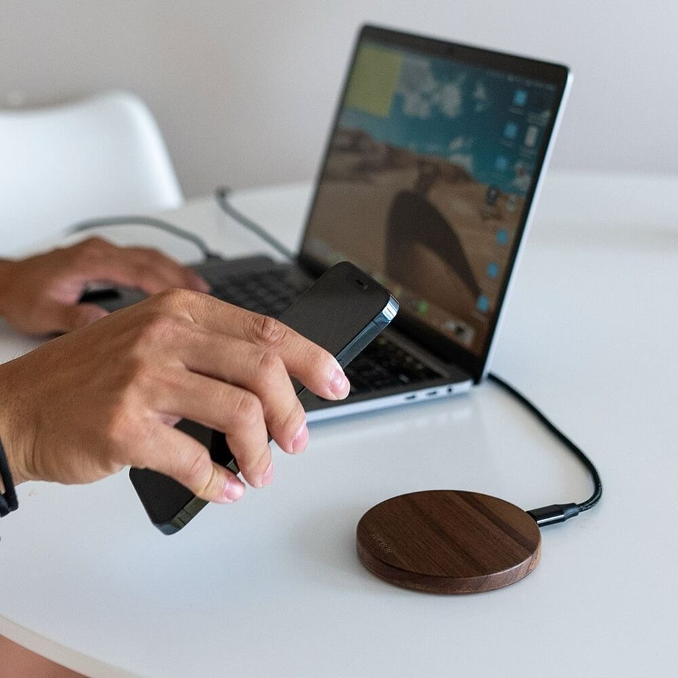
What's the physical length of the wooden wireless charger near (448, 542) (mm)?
~98mm

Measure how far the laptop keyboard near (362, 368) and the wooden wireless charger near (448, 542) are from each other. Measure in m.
~0.218m

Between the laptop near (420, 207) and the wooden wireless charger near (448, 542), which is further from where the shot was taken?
The laptop

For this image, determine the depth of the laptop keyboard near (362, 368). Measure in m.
~0.976m

